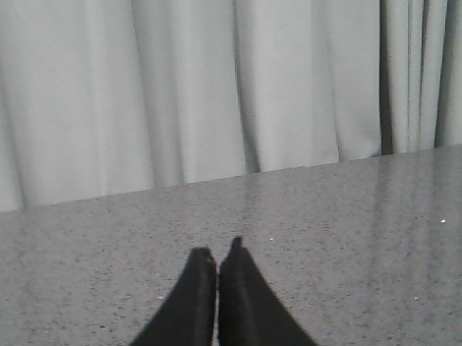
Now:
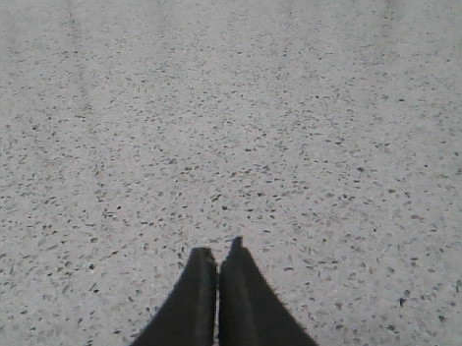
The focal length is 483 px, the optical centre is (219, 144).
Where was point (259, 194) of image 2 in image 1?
out of view
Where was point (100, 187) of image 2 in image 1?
out of view
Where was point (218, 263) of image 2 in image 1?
on the gripper
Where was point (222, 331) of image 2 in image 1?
on the gripper
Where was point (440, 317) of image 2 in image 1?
out of view
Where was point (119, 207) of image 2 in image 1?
out of view
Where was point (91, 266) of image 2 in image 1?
out of view
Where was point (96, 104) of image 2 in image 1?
out of view
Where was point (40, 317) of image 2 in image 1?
out of view
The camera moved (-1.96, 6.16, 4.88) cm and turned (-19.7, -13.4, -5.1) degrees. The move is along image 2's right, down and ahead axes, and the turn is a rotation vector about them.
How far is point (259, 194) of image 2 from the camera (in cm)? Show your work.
Same point in image 1: out of view, so can't triangulate
Depth: about 20.7 cm
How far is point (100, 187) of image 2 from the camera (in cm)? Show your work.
Same point in image 1: out of view, so can't triangulate
Depth: about 21.5 cm
